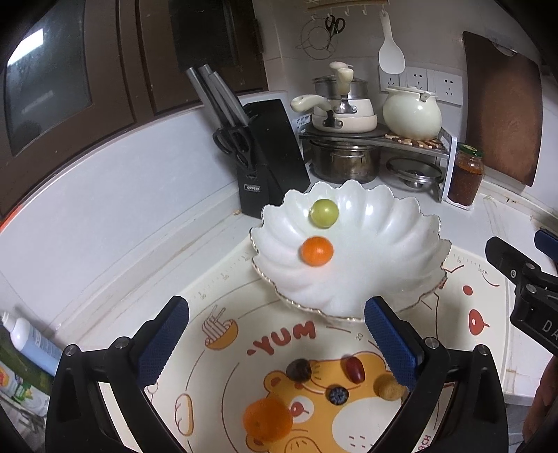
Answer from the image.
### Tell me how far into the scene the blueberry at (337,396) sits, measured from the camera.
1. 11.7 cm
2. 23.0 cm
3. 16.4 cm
3

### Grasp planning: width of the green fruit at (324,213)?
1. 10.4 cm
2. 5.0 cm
2

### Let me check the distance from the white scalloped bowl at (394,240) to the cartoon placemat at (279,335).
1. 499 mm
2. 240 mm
2

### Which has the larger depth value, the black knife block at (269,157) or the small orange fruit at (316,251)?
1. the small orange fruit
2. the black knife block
2

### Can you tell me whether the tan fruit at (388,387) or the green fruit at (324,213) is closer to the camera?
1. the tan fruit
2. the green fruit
1

